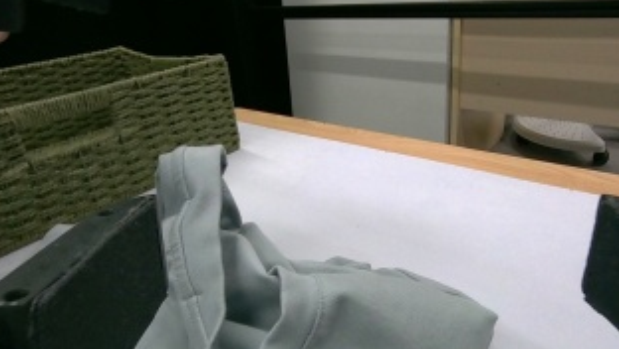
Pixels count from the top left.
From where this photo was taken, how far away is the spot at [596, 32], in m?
Around 1.171 metres.
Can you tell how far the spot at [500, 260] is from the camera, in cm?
Around 30.3 centimetres.
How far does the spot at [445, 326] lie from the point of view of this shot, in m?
Around 0.189 metres.
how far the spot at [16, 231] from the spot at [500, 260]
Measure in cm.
Around 40.7 centimetres.
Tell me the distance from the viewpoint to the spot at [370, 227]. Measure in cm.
Around 36.3 centimetres.
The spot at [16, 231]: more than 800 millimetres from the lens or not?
No.
